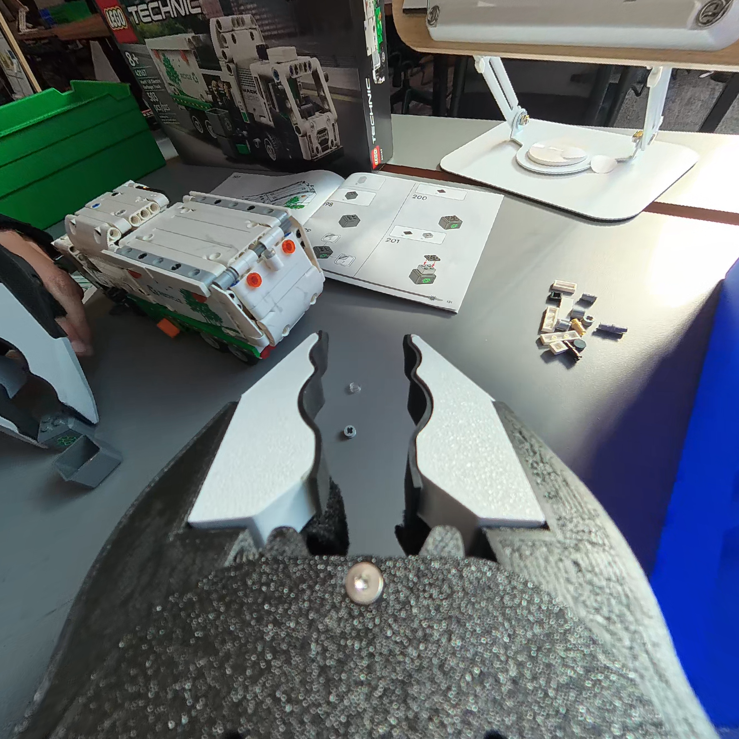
Question: For the white stand located at (572, 168) and the point at (178, 293), which is farther from the camera?
Answer: The white stand located at (572, 168).

Question: For the point at (570, 273) and the point at (379, 222), which is farther from the camera?
Answer: The point at (379, 222).

Question: For the point at (11, 614) and the point at (143, 338), which is farther from the camera?
Answer: The point at (143, 338).

Question: For the point at (582, 238) and the point at (322, 93), which is farther from the camera?
Answer: The point at (322, 93).

Question: Is the open instruction booklet located at (400, 236) out past 0.1 metres from the camera? Yes or no?
Answer: yes

